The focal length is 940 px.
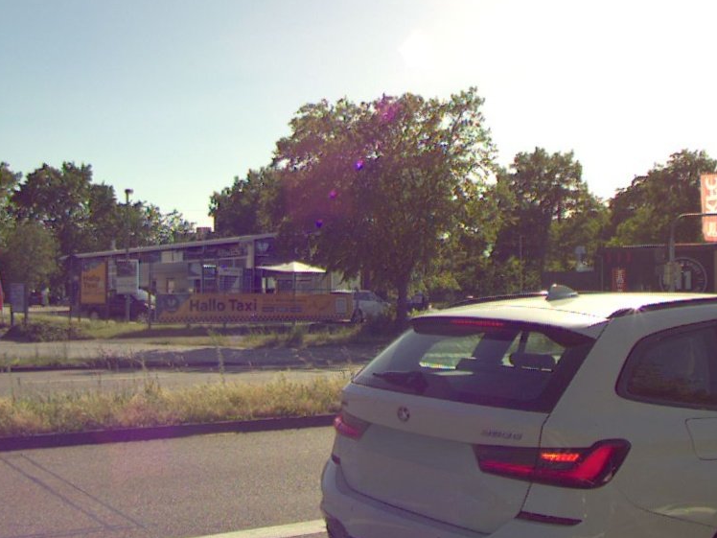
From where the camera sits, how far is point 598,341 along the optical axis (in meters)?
3.72

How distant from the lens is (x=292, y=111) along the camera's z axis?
114 ft

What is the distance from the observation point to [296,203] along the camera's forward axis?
30521mm

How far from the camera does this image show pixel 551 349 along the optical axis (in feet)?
11.9

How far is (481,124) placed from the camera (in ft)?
109

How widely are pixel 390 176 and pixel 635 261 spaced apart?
5101 cm

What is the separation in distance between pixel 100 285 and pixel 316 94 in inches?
425

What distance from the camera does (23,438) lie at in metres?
8.24

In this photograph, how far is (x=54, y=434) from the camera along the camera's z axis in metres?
8.45

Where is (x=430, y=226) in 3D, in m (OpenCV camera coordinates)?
(2.41, -1.39, 32.70)

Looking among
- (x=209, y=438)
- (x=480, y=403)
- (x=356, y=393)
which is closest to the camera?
(x=480, y=403)

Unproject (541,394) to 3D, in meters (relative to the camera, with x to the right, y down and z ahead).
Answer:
(0.66, 0.44, 3.53)

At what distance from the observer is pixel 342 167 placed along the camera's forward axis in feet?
114

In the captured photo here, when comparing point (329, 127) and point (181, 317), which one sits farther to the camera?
point (181, 317)

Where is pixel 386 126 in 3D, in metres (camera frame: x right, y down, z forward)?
(0.89, -4.63, 32.08)

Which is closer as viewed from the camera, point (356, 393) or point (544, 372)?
point (544, 372)

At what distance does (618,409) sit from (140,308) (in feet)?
114

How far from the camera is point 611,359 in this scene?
3.67 m

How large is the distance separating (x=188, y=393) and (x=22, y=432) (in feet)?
6.64

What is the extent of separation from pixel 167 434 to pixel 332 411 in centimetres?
477

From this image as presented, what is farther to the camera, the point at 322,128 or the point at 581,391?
the point at 322,128

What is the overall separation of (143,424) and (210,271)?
32.9 meters

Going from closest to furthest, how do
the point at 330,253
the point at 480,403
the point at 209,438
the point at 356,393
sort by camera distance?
the point at 480,403, the point at 356,393, the point at 209,438, the point at 330,253
